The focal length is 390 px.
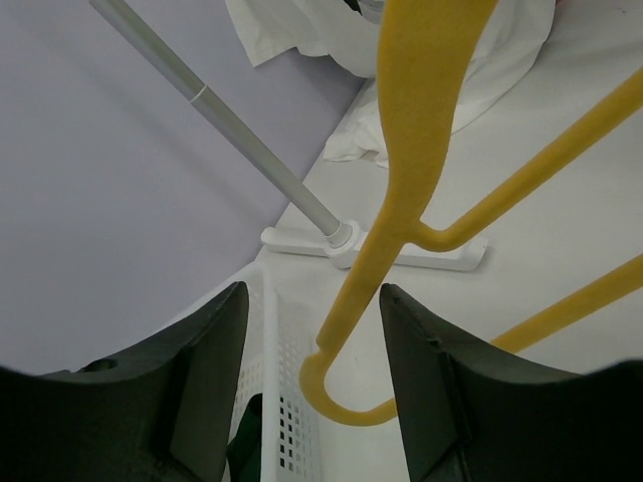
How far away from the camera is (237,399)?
492 mm

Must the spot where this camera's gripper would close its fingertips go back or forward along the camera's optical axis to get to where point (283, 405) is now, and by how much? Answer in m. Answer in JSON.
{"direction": "forward", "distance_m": 0.177}

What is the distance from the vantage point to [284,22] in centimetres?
58.0

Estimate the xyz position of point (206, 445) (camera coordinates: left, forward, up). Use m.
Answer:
(0.028, 0.094, -0.049)

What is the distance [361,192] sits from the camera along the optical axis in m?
0.557

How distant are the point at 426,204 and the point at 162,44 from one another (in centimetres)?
32.0

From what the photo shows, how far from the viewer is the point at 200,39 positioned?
56.2cm

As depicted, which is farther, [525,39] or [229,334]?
[525,39]

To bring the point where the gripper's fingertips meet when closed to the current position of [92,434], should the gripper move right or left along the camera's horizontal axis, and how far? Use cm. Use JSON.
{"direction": "left", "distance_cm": 2.9}

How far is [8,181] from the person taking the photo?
1.514ft

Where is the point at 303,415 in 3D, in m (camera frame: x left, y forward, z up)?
(0.018, 0.367, -0.161)

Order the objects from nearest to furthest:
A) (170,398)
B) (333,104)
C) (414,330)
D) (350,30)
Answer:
1. (170,398)
2. (414,330)
3. (350,30)
4. (333,104)

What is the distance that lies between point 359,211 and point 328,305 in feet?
0.461

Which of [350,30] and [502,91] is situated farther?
[350,30]

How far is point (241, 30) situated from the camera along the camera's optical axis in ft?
1.933

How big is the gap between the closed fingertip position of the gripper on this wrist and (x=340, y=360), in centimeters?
29.2

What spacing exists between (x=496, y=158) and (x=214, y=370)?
408 millimetres

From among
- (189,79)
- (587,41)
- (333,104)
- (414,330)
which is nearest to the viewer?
(414,330)

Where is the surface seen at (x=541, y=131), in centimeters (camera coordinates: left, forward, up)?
(-22.5, 40.1, 11.7)

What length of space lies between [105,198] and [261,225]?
239 millimetres

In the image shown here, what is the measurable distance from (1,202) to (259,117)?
1.195 feet

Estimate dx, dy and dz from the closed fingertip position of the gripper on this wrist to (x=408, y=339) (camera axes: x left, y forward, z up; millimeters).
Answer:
(-26, -40, -7)

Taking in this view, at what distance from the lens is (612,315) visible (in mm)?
272

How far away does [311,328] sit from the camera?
0.477m

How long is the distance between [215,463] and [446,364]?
6.7cm

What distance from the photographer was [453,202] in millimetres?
429
